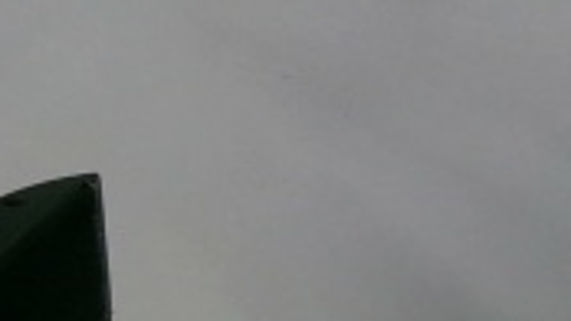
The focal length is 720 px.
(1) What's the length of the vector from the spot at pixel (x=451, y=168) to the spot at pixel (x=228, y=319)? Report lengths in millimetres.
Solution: Somewhere around 84 millimetres.
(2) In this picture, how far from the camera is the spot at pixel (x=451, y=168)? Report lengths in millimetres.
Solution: Close to 226 millimetres.
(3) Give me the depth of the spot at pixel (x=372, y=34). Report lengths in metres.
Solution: The spot at pixel (x=372, y=34) sits about 0.264 metres away.
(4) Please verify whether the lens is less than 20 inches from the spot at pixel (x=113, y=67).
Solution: Yep
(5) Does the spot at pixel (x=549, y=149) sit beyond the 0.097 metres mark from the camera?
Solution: Yep
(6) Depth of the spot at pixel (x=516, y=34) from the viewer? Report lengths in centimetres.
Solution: Roughly 24.5 centimetres from the viewpoint.
